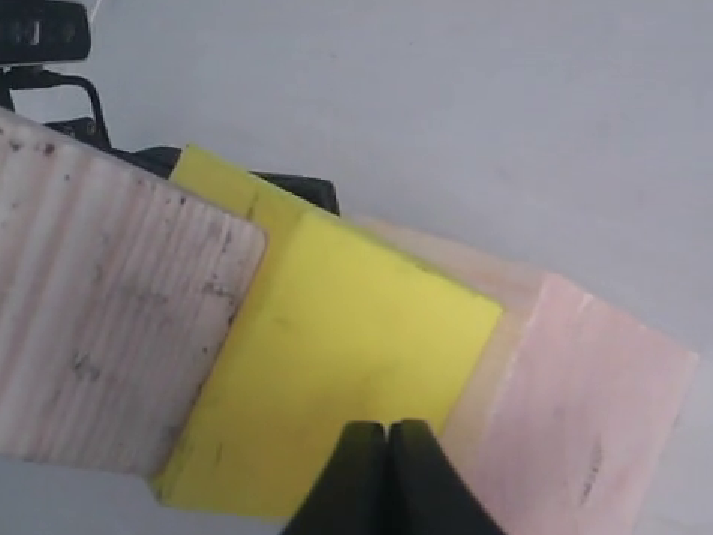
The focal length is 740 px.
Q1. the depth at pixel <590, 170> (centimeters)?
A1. about 26.2 cm

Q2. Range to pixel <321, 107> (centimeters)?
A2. about 39.9 cm

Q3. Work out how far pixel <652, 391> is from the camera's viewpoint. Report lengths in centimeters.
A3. about 19.8 cm

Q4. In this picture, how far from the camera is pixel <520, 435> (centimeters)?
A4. about 16.5 cm

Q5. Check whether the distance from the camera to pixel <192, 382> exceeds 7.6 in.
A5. no

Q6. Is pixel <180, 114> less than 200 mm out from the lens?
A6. no

